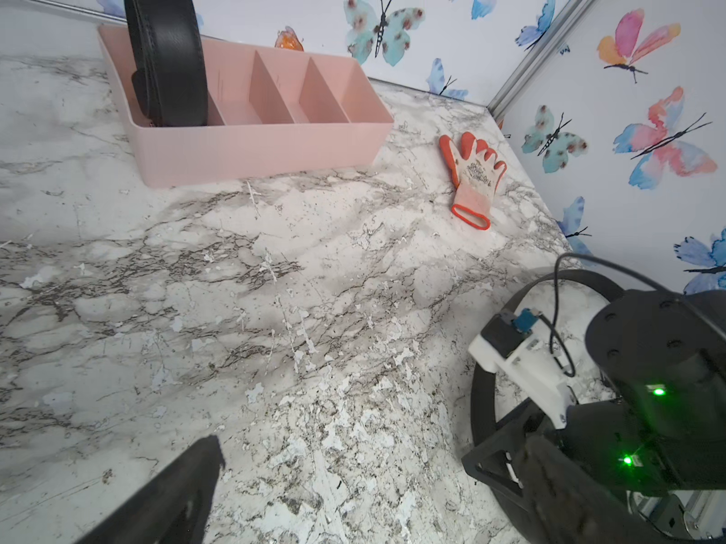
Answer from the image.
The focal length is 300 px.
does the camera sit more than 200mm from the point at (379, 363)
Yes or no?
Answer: yes
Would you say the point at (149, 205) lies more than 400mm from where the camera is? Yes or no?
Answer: no
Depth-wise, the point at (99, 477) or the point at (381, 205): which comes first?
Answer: the point at (99, 477)
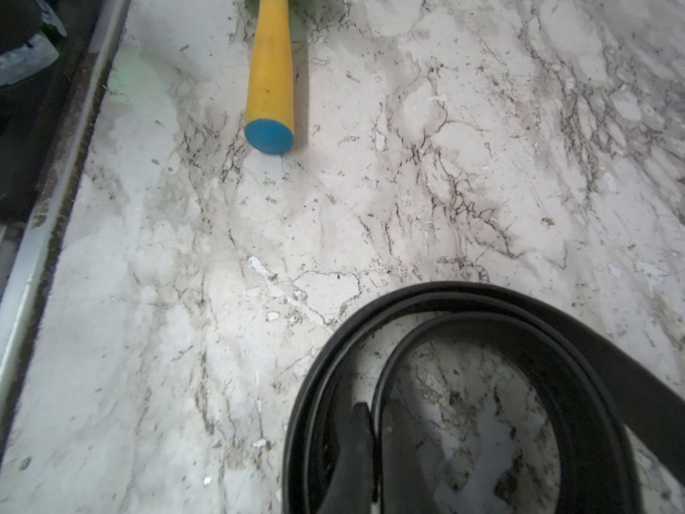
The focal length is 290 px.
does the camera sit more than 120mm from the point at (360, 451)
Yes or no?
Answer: no
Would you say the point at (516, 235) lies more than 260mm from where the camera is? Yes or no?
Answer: no
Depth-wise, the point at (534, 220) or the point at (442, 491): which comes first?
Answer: the point at (442, 491)
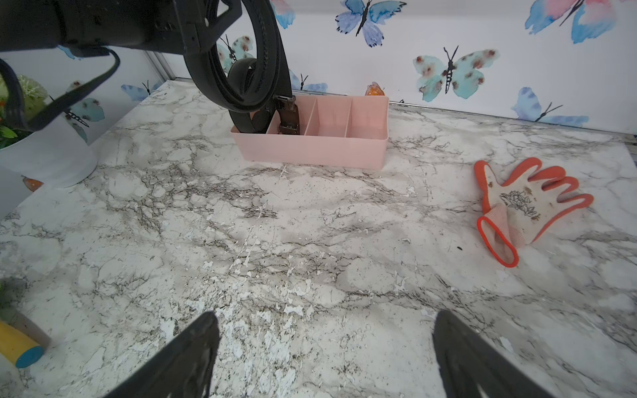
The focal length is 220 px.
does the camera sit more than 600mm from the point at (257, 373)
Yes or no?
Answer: no
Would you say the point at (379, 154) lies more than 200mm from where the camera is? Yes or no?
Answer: yes
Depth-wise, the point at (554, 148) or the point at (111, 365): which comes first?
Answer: the point at (111, 365)
